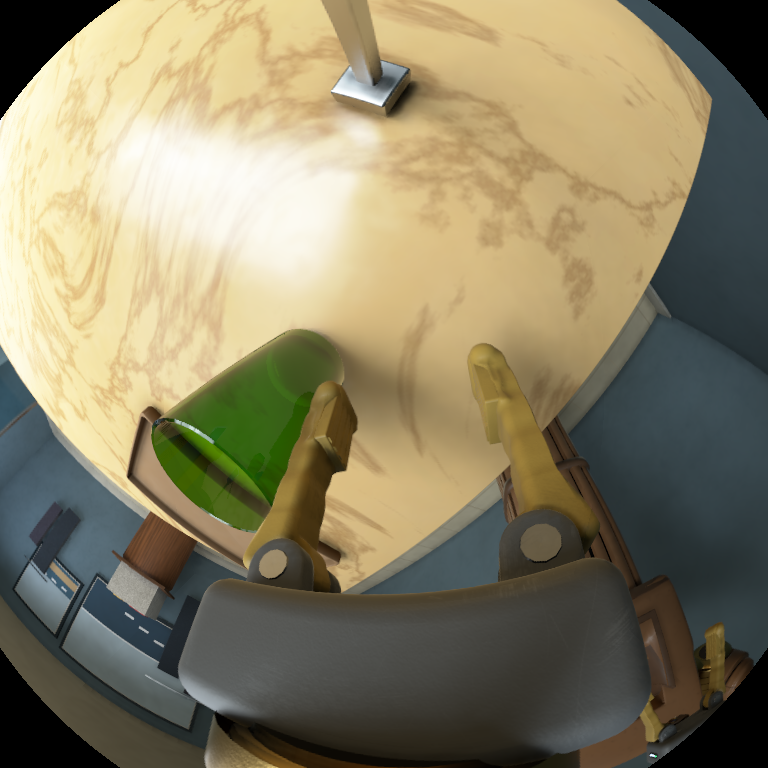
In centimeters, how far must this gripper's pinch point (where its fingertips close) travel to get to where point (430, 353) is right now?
5.4

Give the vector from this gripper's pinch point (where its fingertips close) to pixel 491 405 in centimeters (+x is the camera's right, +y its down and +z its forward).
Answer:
(2.5, 0.4, -4.3)

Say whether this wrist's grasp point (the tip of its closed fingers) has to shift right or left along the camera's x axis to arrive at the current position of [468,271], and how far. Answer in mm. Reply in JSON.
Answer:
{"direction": "right", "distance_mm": 38}

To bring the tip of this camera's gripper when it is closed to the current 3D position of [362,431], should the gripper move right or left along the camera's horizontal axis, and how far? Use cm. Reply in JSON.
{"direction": "left", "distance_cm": 2.9}

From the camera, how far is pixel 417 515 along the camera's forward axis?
0.27m

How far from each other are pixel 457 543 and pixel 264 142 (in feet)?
6.99

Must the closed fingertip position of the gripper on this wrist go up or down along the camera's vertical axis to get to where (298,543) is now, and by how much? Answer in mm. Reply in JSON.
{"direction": "down", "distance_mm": 44}

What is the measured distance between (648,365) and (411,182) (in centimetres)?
146.7

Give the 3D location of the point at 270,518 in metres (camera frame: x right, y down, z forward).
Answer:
(-0.036, 0.042, 0.076)

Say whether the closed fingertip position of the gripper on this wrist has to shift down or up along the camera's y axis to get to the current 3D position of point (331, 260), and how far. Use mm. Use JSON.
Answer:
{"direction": "up", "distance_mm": 78}

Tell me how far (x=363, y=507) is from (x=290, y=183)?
0.28 meters

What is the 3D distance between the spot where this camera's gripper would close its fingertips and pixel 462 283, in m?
0.07

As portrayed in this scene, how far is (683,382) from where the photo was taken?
692mm

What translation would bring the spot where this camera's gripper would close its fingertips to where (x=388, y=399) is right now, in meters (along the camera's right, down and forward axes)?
(-0.009, 0.008, 0.065)

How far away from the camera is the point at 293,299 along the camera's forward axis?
17.0cm

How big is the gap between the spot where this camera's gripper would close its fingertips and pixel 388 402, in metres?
0.07

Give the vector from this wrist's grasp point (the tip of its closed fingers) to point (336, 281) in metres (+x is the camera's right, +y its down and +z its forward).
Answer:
(-0.041, -0.066, 0.027)

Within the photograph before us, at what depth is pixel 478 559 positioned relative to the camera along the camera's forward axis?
4.716 ft

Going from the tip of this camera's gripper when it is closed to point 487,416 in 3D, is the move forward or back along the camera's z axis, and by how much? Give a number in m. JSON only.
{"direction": "back", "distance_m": 0.040}

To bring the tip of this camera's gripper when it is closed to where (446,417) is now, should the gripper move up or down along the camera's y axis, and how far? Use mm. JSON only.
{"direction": "down", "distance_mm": 22}
